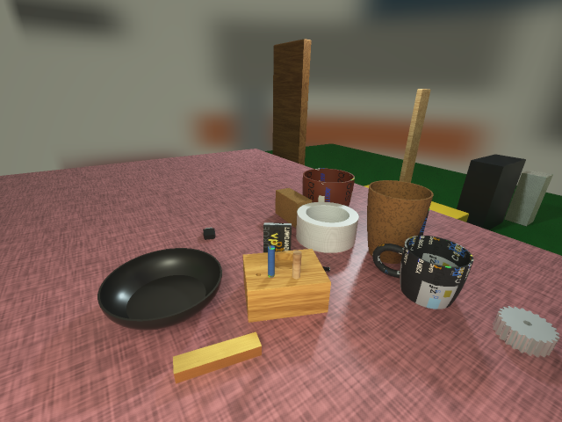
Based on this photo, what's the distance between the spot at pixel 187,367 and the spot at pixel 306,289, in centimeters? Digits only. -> 14.0
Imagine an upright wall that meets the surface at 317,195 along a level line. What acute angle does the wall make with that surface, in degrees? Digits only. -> 3
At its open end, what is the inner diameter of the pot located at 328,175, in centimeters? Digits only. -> 10.2
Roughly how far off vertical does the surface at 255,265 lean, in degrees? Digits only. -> 90
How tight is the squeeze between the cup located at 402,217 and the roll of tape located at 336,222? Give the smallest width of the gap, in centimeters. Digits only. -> 1.6
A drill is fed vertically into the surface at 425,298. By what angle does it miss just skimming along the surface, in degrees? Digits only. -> 10
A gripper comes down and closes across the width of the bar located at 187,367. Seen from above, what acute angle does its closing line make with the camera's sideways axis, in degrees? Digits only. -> 67
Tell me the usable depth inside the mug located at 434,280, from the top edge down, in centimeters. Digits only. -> 6.1
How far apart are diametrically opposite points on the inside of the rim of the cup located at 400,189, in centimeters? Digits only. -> 8.5
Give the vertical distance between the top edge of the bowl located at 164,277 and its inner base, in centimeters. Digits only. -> 3.0
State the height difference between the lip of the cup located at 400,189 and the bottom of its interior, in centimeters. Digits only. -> 10.4
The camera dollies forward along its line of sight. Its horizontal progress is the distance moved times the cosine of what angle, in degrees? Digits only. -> 24
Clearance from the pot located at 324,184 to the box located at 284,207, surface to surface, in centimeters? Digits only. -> 1.8
